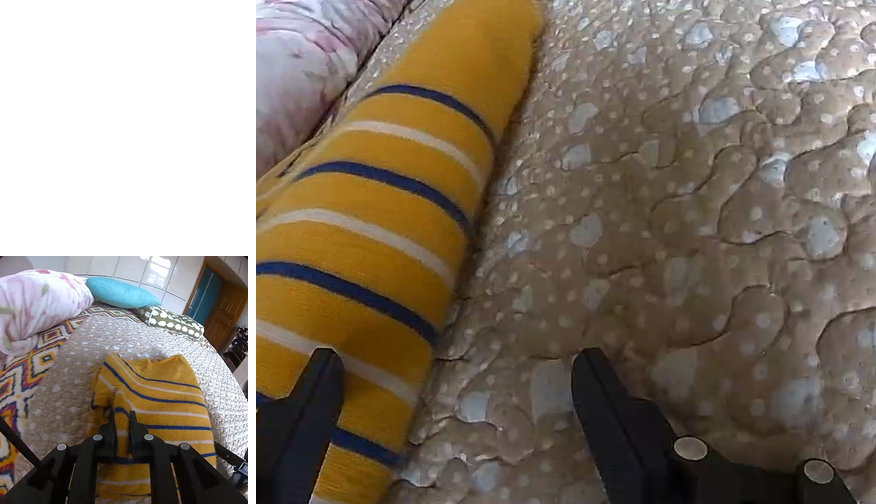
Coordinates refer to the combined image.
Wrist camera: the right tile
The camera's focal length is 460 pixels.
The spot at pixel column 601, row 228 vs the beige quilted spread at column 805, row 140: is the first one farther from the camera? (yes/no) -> yes
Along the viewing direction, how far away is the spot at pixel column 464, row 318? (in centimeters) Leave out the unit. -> 16.8
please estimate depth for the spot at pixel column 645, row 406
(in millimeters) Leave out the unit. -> 92
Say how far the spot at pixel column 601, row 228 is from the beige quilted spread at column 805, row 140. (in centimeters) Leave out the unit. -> 7.2
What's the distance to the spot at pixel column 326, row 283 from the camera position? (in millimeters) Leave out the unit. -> 134
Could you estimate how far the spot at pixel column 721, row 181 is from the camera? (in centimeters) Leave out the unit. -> 13.4
